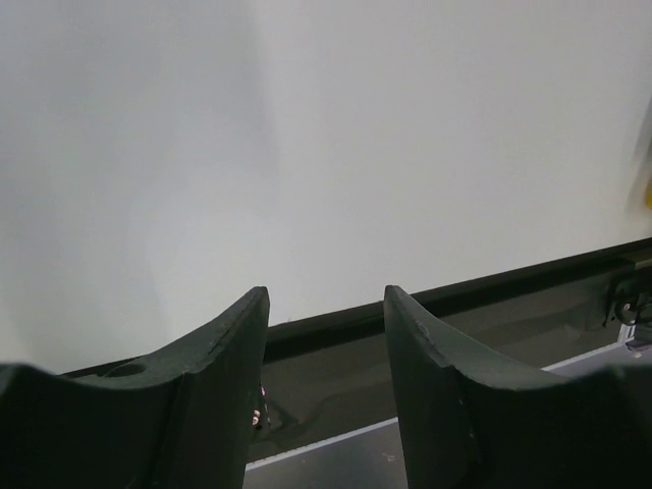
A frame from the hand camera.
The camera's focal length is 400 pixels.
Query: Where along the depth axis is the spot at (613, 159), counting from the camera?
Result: 38.3 centimeters.
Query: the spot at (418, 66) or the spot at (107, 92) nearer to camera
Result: The spot at (107, 92).
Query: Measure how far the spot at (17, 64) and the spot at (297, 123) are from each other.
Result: 15.9 centimeters.
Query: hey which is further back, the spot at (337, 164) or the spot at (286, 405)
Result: The spot at (286, 405).
